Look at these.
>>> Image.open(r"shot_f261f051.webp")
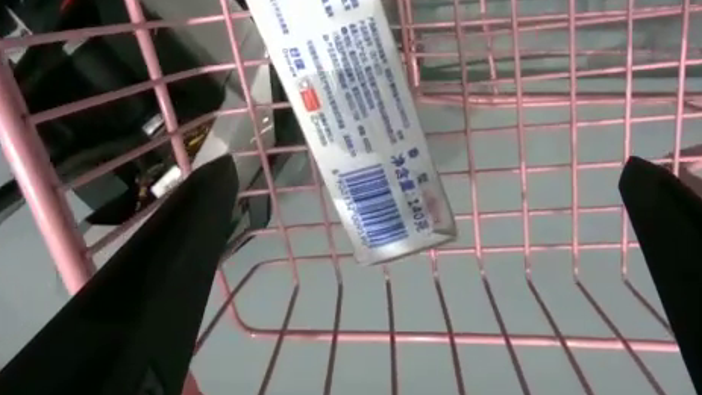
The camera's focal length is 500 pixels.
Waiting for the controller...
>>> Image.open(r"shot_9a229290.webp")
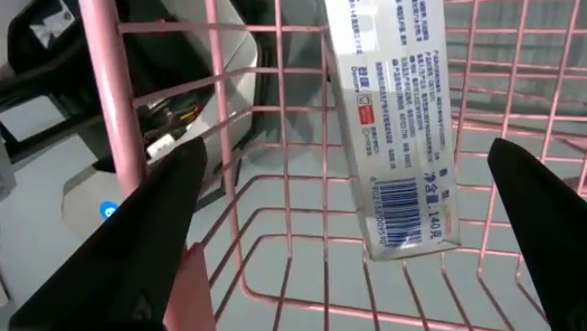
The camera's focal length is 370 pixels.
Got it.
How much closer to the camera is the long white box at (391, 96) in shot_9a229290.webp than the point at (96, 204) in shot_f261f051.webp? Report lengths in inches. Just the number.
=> 31.7
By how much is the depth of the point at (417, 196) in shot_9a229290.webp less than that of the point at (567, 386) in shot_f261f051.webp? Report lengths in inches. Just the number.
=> 33.9
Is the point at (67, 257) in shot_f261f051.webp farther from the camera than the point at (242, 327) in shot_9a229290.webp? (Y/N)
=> N
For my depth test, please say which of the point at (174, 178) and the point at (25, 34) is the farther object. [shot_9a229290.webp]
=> point at (25, 34)
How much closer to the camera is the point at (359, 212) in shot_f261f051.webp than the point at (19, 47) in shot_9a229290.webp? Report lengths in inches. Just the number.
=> 20.9
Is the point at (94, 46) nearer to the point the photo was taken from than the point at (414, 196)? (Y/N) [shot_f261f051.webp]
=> N
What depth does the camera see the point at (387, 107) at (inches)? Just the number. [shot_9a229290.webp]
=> 5.4
